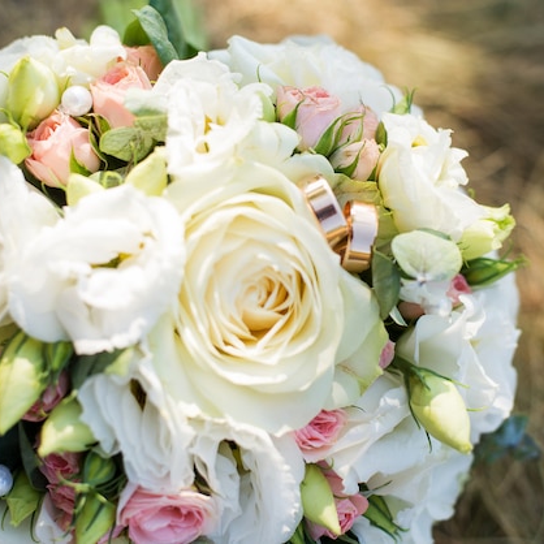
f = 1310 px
Input: what depth is the surface at (x=228, y=227) at
Answer in centimeters.
Output: 35.2 cm
Input: What's the distance from my viewpoint to the green rosebud seen at (x=18, y=380) in centimeters?
Output: 33.6 cm
Input: Tell me the distance between the camera and the surface at (x=349, y=90). Answer in centimeters.
Output: 41.6 cm
Input: Any idea how far the surface at (x=297, y=113) is from the green rosebud seen at (x=18, y=380) in centimeters?
Output: 11.6 cm
